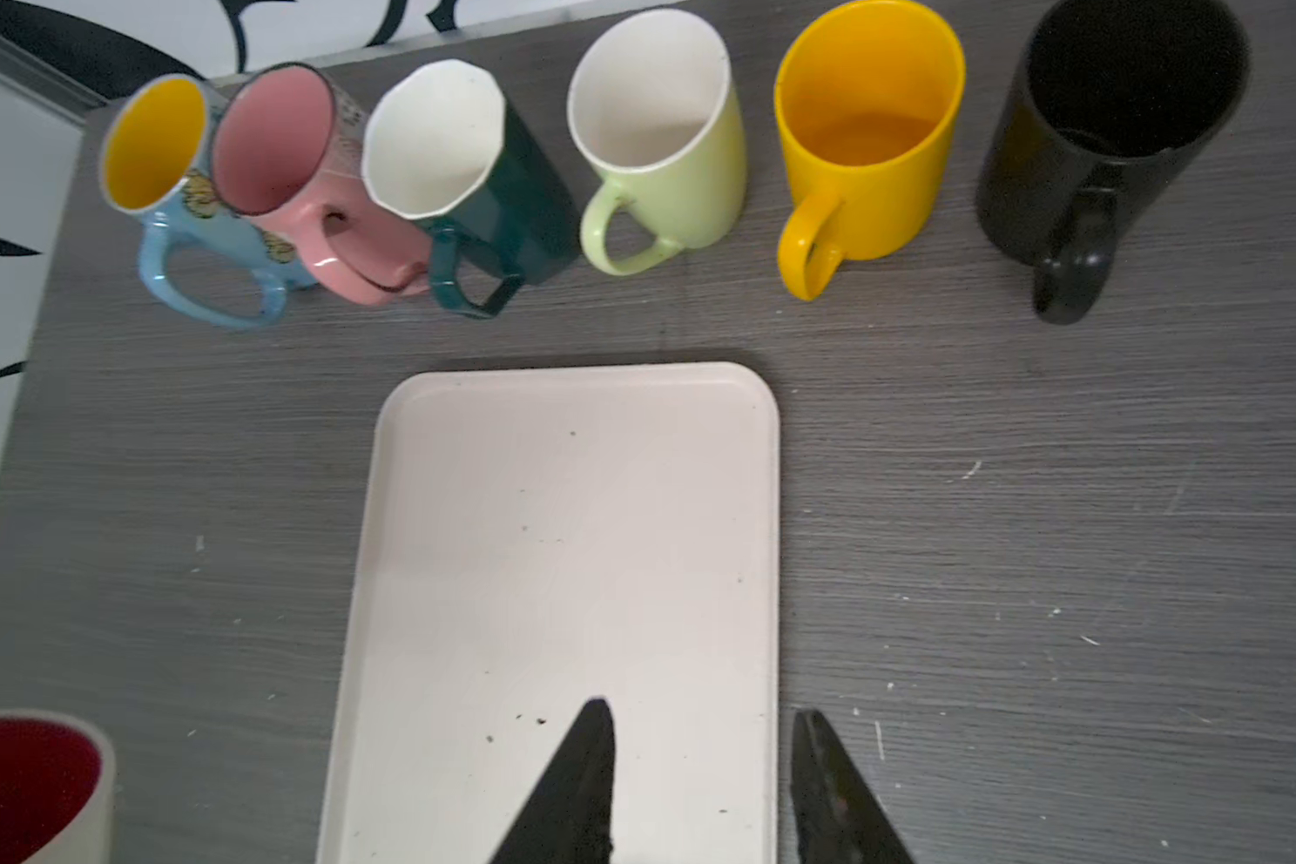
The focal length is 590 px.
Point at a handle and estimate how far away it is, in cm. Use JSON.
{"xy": [806, 280], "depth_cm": 28.8}
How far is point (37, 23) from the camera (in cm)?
51.7
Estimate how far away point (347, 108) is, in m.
0.320
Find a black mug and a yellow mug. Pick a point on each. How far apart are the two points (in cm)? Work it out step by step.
Black mug: at (1102, 37), depth ≈ 26.3 cm
Yellow mug: at (870, 84), depth ≈ 29.9 cm
Offset in the image plane ≈ 9.4 cm
Depth offset = 29.9 − 26.3 = 3.6 cm
Straight-line distance = √(offset in the image plane² + depth offset²) = √(9.4² + 3.6²) = 10.1 cm
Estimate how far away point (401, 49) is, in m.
0.506
